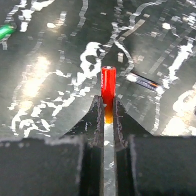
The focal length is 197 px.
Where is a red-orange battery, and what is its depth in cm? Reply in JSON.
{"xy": [108, 86], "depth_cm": 13.9}
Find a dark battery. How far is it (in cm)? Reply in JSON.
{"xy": [144, 81], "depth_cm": 23.5}
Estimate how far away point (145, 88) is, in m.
0.244
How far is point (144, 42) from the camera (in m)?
0.234
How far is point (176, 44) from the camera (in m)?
0.234
